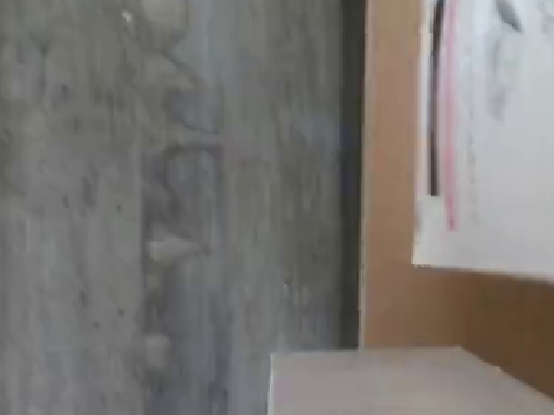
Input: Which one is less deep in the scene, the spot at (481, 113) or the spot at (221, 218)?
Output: the spot at (481, 113)
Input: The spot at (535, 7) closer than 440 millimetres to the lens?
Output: yes
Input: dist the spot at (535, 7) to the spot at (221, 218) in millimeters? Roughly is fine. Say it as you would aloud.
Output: two hundred twenty-four millimetres
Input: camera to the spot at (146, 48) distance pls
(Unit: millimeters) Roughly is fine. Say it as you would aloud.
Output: four hundred eight millimetres
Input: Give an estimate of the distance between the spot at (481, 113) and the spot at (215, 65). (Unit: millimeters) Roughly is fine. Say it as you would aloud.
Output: one hundred eighty-five millimetres
